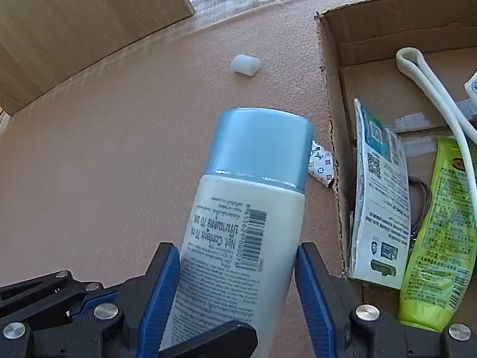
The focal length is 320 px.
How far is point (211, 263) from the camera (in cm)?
10.9
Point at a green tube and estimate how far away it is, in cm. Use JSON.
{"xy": [441, 223], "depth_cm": 16.2}
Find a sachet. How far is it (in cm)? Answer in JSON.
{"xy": [381, 207], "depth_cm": 15.8}
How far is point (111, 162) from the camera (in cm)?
34.4
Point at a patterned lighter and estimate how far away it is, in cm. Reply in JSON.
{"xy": [321, 167], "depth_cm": 22.5}
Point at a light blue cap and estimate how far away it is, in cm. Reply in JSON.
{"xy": [259, 149], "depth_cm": 11.4}
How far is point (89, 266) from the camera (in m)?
0.294
